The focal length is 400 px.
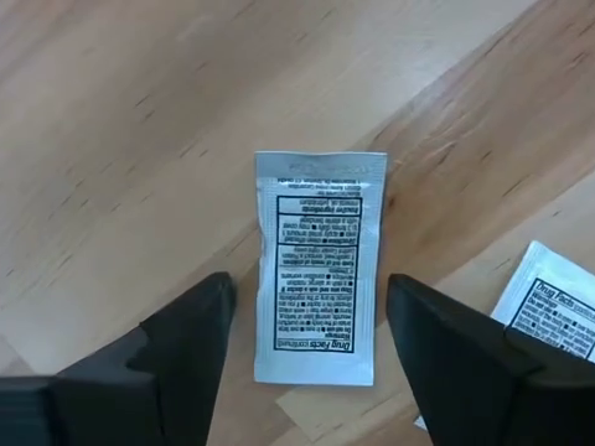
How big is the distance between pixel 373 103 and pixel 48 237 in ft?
0.236

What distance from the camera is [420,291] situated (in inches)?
3.26

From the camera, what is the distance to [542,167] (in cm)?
7.9

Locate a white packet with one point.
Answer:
(320,265)

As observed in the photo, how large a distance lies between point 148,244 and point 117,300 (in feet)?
0.050

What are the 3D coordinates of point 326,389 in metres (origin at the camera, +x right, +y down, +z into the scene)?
(0.007, 0.038, 0.092)

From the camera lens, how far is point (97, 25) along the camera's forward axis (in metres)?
0.072

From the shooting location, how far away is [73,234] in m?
0.082

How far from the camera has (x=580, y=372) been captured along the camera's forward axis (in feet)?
0.192

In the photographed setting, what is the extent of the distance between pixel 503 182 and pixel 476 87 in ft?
0.063

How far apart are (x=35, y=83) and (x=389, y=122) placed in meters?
0.069

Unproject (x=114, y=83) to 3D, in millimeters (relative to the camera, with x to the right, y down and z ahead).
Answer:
(-35, -27, 75)

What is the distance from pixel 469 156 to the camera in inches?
3.09

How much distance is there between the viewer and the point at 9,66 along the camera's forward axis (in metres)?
0.074

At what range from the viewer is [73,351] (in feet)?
0.291
